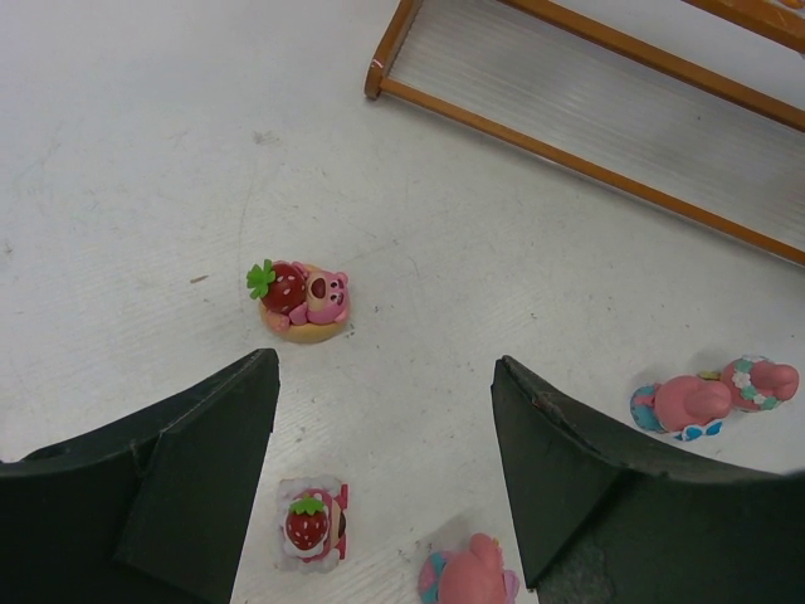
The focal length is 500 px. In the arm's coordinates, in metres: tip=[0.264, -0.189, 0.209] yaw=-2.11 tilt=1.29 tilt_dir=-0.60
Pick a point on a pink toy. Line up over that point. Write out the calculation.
Pink toy: at (454, 578)
Going straight down, the gripper lands at: (335, 445)
Error right in the picture ≈ 0.067 m
Error up in the picture ≈ -0.074 m
Picture right, in the arm's axes = (cos(yaw), sin(yaw)) = (cos(-2.11), sin(-2.11)) = (-0.513, -0.858)
Picture up, in the arm's axes = (-sin(yaw), cos(yaw)) = (0.858, -0.513)
Move = error right · picture right + error up · picture up = 0.067 · (-0.513, -0.858) + (-0.074) · (0.858, -0.513) = (-0.098, -0.020) m
Target = tip + move = (0.264, -0.189) + (-0.098, -0.020) = (0.166, -0.209) m
Distance to move = √((-0.098)² + (-0.020)²) = 0.100 m
Lined up before the move (within 0.02 m)? 0.100 ≥ 0.02, so no
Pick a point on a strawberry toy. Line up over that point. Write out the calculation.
Strawberry toy: at (274, 282)
Going straight down, the gripper lands at: (335, 445)
Error right in the picture ≈ -0.046 m
Error up in the picture ≈ 0.088 m
Picture right, in the arm's axes = (cos(yaw), sin(yaw)) = (cos(-2.11), sin(-2.11)) = (-0.513, -0.858)
Picture up, in the arm's axes = (-sin(yaw), cos(yaw)) = (0.858, -0.513)
Move = error right · picture right + error up · picture up = -0.046 · (-0.513, -0.858) + 0.088 · (0.858, -0.513) = (0.099, -0.006) m
Target = tip + move = (0.264, -0.189) + (0.099, -0.006) = (0.363, -0.195) m
Distance to move = √(0.099² + (-0.006)²) = 0.099 m
Lined up before the move (within 0.02 m)? 0.099 ≥ 0.02, so no
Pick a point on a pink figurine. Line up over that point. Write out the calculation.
Pink figurine: at (759, 383)
Going straight down, the gripper lands at: (335, 445)
Error right in the picture ≈ 0.286 m
Error up in the picture ≈ 0.044 m
Picture right, in the arm's axes = (cos(yaw), sin(yaw)) = (cos(-2.11), sin(-2.11)) = (-0.513, -0.858)
Picture up, in the arm's axes = (-sin(yaw), cos(yaw)) = (0.858, -0.513)
Move = error right · picture right + error up · picture up = 0.286 · (-0.513, -0.858) + 0.044 · (0.858, -0.513) = (-0.109, -0.268) m
Target = tip + move = (0.264, -0.189) + (-0.109, -0.268) = (0.155, -0.457) m
Distance to move = √((-0.109)² + (-0.268)²) = 0.289 m
Lined up before the move (within 0.02 m)? 0.289 ≥ 0.02, so no
